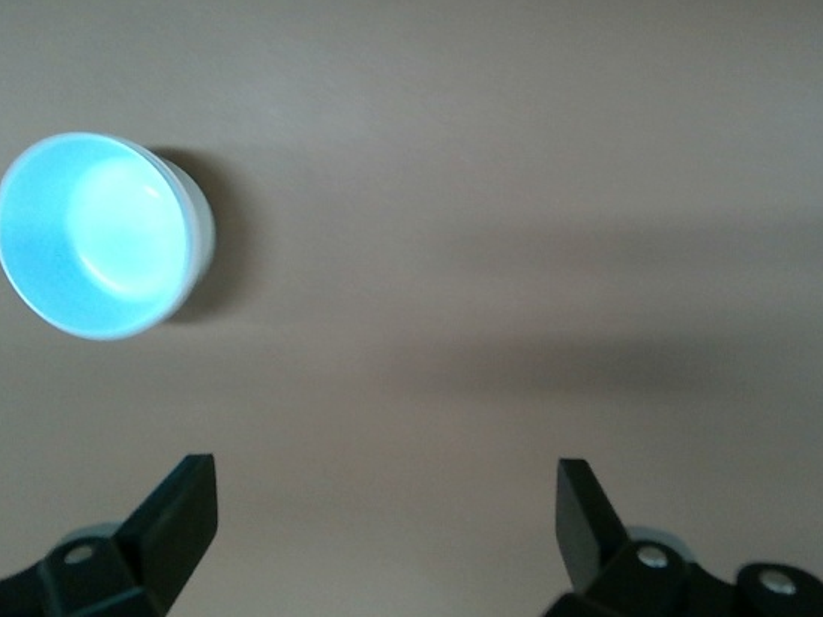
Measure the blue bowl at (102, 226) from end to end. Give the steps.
Physical size ≈ 11.9 cm
Edges: (5, 176), (187, 292)
Size in the image = √((187 − 5)² + (292 − 176)²) = 216 px
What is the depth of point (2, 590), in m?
0.10
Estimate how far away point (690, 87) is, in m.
0.35
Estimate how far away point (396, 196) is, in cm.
37.7
